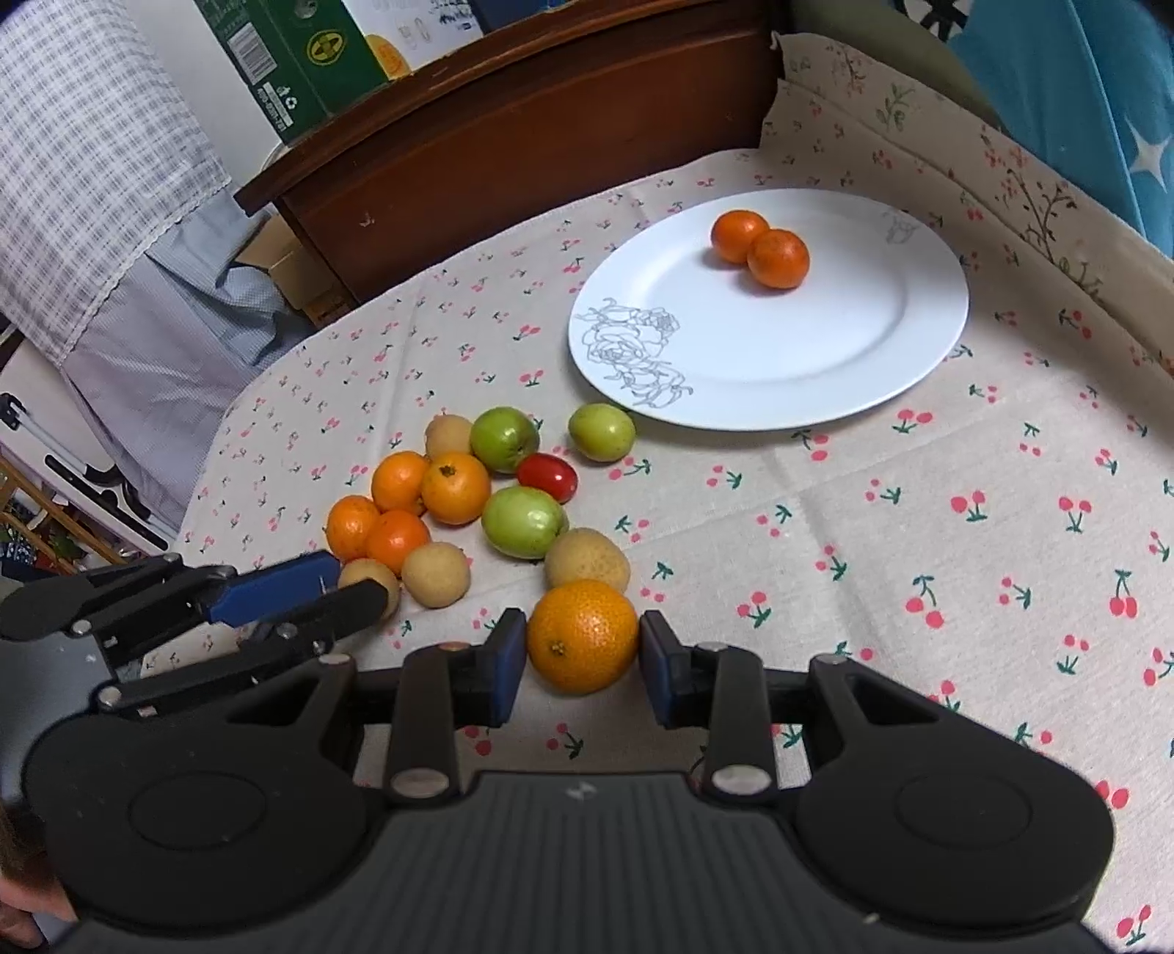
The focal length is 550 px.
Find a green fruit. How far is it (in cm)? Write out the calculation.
Pixel: (601, 428)
Edges: (571, 417), (631, 447)
Apparent size = sqrt((631 - 571)^2 + (447 - 417)^2) = 67 px
True size ≈ 2.9 cm
Depth = focal length * true size / apparent size = 550 * 2.9 / 67 = 23.8 cm
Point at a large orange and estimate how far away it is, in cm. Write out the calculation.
Pixel: (580, 634)
Edges: (582, 580), (582, 693)
Apparent size = 693 - 580 = 113 px
True size ≈ 3.0 cm
Depth = focal length * true size / apparent size = 550 * 3.0 / 113 = 14.6 cm
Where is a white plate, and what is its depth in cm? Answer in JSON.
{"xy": [679, 336], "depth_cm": 25.8}
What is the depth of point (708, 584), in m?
0.180
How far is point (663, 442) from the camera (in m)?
0.228
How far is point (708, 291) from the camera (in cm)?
27.3
